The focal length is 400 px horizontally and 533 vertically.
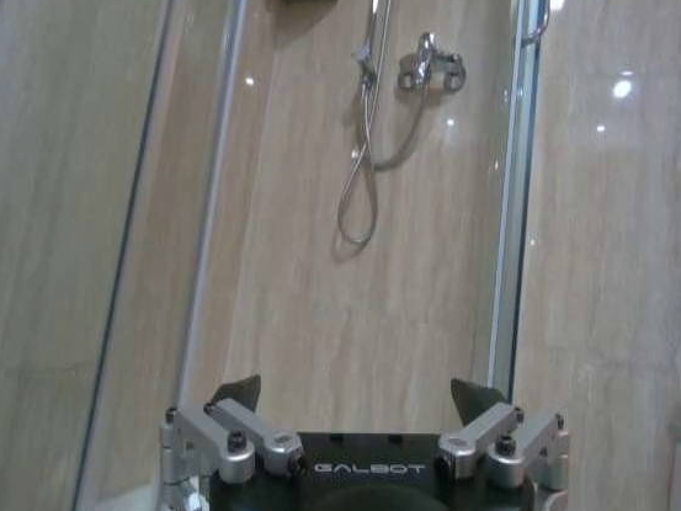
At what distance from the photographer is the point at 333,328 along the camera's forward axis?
1197 millimetres

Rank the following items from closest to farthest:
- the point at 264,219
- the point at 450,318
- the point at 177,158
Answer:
the point at 177,158, the point at 450,318, the point at 264,219

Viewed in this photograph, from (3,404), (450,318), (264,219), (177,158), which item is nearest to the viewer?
(3,404)

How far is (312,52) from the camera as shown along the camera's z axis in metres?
1.362

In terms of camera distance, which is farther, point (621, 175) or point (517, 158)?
point (621, 175)

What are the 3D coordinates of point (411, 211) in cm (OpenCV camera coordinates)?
(20.8, -9.7, 119.3)

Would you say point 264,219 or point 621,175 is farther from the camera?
point 264,219

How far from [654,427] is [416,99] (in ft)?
2.912

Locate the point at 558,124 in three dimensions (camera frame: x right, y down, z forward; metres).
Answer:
(0.600, -0.270, 1.116)

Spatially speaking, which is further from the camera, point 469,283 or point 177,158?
point 469,283

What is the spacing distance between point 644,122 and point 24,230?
4.544ft

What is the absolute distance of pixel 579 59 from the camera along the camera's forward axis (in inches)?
44.28

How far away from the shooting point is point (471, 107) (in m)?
1.198

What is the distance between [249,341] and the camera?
125.8 centimetres

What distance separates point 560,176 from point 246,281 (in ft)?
3.103

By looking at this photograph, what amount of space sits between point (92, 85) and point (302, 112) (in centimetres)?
70.8

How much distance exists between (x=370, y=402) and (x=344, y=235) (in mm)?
375

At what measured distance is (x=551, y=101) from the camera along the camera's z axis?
1.129 m

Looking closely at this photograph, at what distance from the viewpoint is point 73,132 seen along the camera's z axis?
0.693m

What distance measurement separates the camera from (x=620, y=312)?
1.013m

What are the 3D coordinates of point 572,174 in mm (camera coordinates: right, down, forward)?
(622, -164, 1090)

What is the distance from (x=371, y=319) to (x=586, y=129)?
70.4 cm

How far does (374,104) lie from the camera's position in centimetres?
127.2
